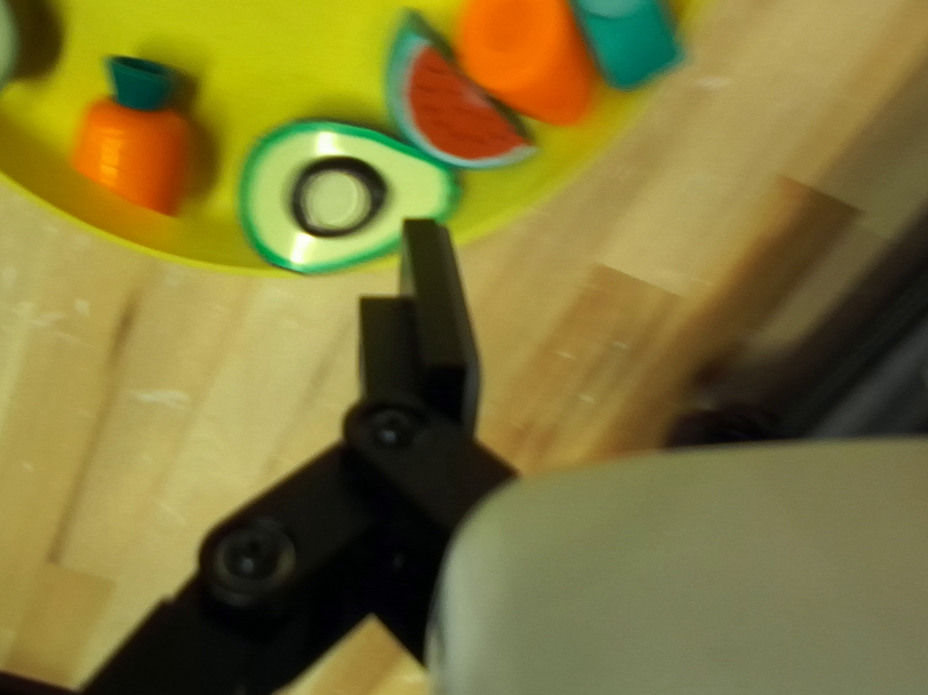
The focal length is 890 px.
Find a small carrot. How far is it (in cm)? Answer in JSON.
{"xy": [135, 150], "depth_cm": 25.7}
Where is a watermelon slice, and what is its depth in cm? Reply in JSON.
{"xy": [453, 107], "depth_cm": 25.7}
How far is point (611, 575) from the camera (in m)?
0.068
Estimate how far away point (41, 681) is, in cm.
45.6
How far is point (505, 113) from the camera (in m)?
0.262
